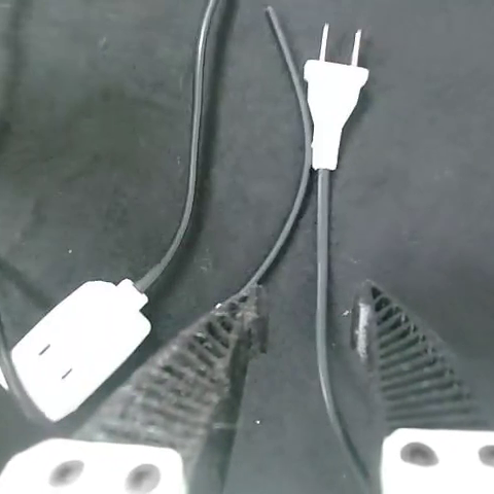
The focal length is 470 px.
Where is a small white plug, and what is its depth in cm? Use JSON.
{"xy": [334, 82], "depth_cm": 17.6}
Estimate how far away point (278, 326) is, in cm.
18.2
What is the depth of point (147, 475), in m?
0.07
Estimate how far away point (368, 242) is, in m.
0.18
